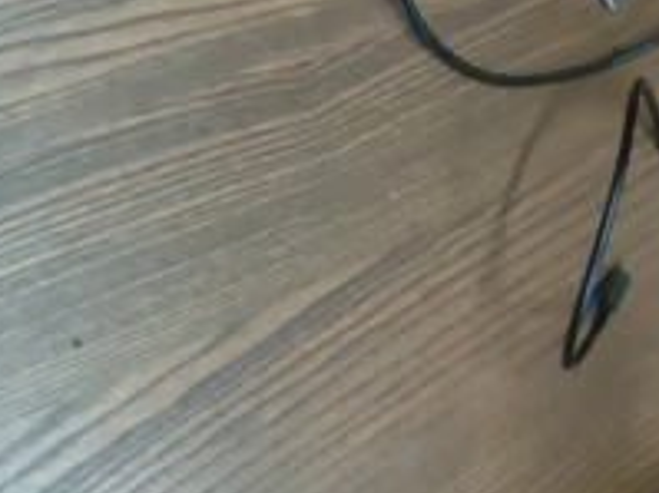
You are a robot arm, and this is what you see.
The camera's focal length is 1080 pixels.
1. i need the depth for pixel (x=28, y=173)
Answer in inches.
15.0 inches
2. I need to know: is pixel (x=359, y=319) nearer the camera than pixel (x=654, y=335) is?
yes
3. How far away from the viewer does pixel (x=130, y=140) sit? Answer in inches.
15.8 inches
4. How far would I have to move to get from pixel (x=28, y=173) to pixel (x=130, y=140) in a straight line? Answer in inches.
1.6 inches
